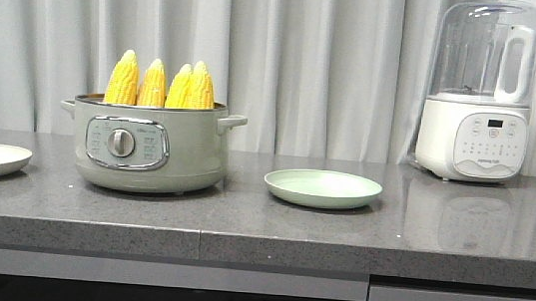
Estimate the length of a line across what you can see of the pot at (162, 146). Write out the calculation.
Real size ~ 23.1 cm
Opposite edges: (75, 139), (227, 152)
Size in pixels = sqrt((227 - 75)**2 + (152 - 139)**2) = 153 px
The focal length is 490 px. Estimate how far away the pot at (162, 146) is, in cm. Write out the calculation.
Depth = focal length * real size / size in pixels = 490 * 23.1 / 153 = 74.0 cm
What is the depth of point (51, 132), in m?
1.246
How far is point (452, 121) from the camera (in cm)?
101.9
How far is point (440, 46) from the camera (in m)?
1.147
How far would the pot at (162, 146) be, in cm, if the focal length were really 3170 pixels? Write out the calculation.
Depth = focal length * real size / size in pixels = 3170 * 23.1 / 153 = 478.6 cm
